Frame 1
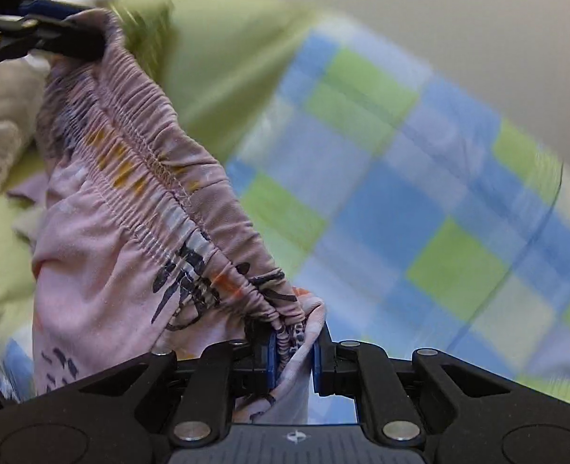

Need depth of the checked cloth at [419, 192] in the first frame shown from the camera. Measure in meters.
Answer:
roughly 0.615 meters
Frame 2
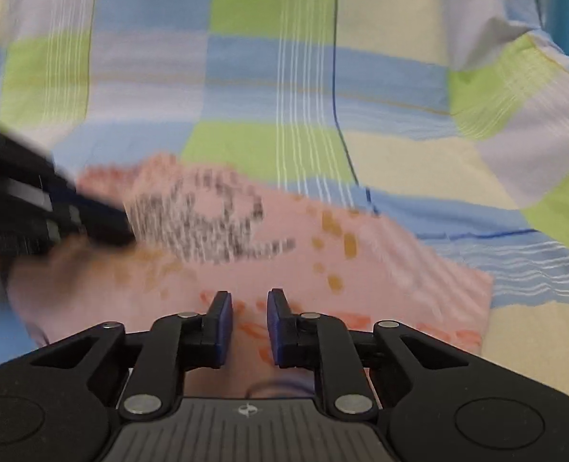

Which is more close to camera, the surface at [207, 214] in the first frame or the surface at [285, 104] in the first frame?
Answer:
the surface at [207, 214] in the first frame
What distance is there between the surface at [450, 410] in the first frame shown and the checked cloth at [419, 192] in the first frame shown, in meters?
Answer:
roughly 0.605 meters
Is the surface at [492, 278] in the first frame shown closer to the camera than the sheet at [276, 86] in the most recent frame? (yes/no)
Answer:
no
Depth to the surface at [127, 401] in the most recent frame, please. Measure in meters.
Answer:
roughly 0.055 meters
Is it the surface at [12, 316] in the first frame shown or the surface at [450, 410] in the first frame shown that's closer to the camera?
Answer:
the surface at [450, 410] in the first frame shown
